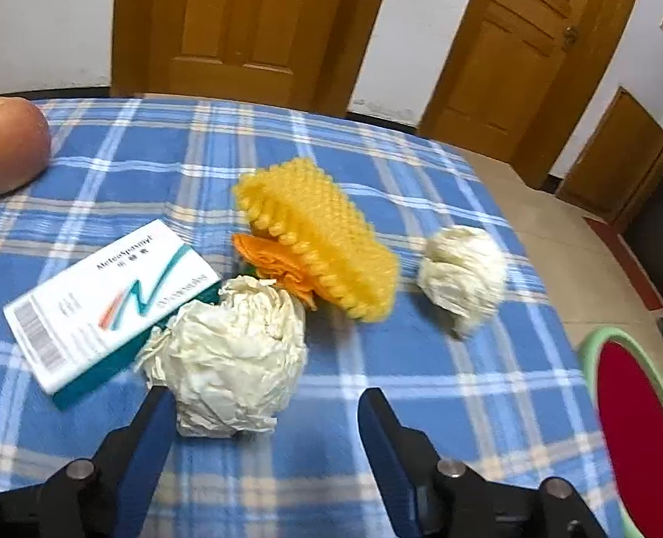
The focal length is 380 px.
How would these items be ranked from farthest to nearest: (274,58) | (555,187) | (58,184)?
(555,187) → (274,58) → (58,184)

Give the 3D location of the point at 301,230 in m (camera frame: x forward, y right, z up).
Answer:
(0.149, -0.011, 0.015)

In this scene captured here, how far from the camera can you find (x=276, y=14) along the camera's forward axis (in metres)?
1.348

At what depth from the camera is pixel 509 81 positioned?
175.0cm

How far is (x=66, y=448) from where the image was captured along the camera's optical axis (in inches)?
4.16

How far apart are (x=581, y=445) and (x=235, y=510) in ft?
0.675

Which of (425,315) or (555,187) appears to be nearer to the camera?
(425,315)

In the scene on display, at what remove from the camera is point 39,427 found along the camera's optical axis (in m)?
0.106

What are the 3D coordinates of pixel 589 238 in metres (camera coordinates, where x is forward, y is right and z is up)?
(1.929, 1.573, 0.207)

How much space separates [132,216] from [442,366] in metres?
0.189

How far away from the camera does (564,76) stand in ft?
5.529

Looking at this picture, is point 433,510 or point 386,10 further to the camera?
point 386,10

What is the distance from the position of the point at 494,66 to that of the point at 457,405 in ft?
6.699

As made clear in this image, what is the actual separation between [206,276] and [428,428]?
0.122 meters

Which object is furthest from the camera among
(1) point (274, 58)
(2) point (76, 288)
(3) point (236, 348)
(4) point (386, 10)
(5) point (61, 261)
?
(1) point (274, 58)

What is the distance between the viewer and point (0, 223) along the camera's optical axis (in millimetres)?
161

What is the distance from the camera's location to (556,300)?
1.328m

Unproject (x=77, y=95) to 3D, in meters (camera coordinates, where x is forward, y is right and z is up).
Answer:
(1.179, -0.986, 0.735)

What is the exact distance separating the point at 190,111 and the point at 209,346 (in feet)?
0.865

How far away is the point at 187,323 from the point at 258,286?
0.105 feet

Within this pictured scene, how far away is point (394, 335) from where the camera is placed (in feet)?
0.639

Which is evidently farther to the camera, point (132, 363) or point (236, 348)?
point (132, 363)

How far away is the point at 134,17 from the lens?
1.107 meters
